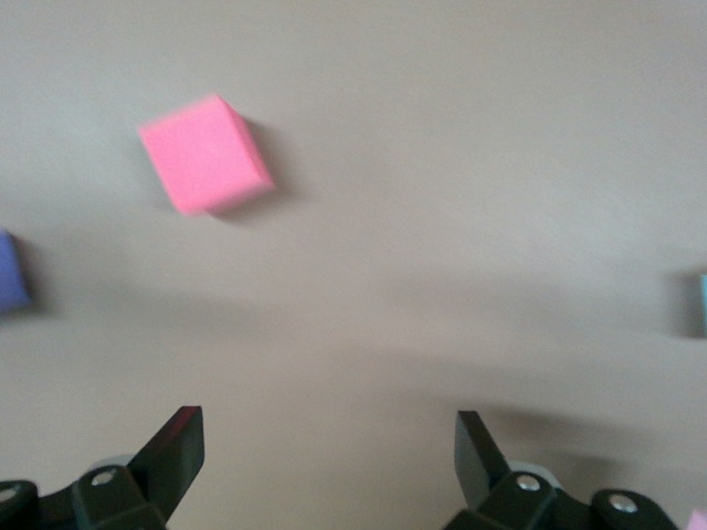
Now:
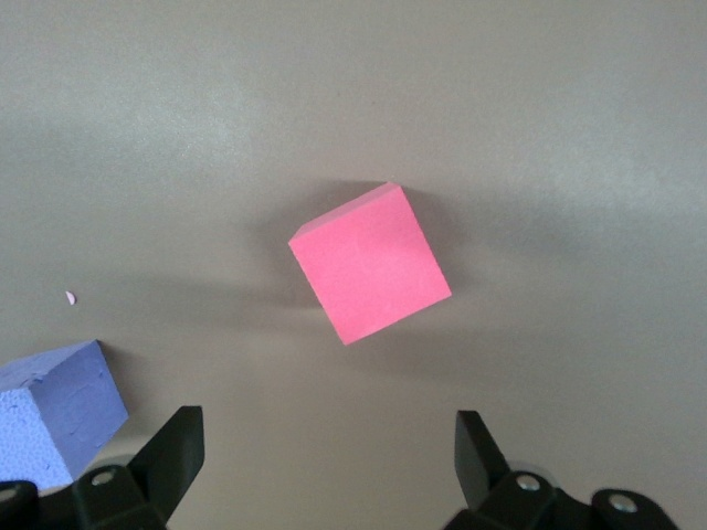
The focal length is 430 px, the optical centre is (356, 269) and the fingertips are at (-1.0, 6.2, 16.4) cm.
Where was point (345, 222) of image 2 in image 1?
[180, 119]
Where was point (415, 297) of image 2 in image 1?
[232, 178]
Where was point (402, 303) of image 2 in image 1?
[222, 181]
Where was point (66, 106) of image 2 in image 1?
out of view
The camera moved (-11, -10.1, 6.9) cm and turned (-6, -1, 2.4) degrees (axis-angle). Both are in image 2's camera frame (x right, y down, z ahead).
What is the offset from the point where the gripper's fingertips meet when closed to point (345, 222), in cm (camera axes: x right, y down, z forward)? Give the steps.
Same point in image 1: (180, 119)
Lens distortion: small
With the camera's turn undone = (180, 119) rotated by (6, 1, -2.4) degrees = (174, 75)
Shift in x = 174 - 345 = -171 px
Pixels from centre = 174 - 356 = -182 px
Depth = (focal length * move right - pixels from centre * move ahead) / shift = (430 * (-11) - (-182) * 6.9) / (-171) = (-4730 - (-1255.8)) / (-171) = -3474.2 / (-171) = 20.3 cm
Right of the camera = (x - centre x) * depth / focal length = (345 - 356) * 20.3 / 430 = -0.5 cm
Down from the camera = (y - centre y) * depth / focal length = (222 - 269) * 20.3 / 430 = -2.2 cm
Offset = (right, down, depth) - fingertips = (-0.5, -2.2, 20.3) - (-1.0, 6.2, 16.4) = (0.5, -8.4, 3.9) cm
Would closing now pinch that exact spot? no
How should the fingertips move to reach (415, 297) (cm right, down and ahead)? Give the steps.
Same point in image 1: (232, 178)
Lens distortion: small
With the camera's turn undone = (232, 178) rotated by (6, 1, -2.4) degrees = (232, 136)
Shift in x = 232 - 415 = -183 px
Pixels from centre = 232 - 356 = -124 px
Depth = (focal length * move right - pixels from centre * move ahead) / shift = (430 * (-11) - (-124) * 6.9) / (-183) = (-4730 - (-855.6)) / (-183) = -3874.4 / (-183) = 21.2 cm
Right of the camera = (x - centre x) * depth / focal length = (415 - 356) * 21.2 / 430 = 2.9 cm
Down from the camera = (y - centre y) * depth / focal length = (297 - 269) * 21.2 / 430 = 1.4 cm
Offset = (right, down, depth) - fingertips = (2.9, 1.4, 21.2) - (-1.0, 6.2, 16.4) = (3.9, -4.8, 4.8) cm
Would closing now pinch that exact spot? no
